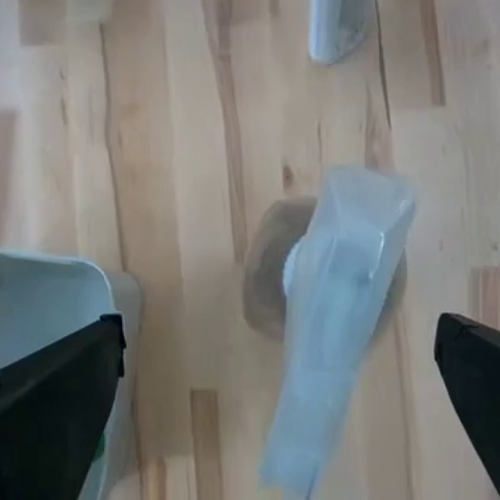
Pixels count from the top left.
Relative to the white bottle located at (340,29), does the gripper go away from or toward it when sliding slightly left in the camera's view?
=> away from
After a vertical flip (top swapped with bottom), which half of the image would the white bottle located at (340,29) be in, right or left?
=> right
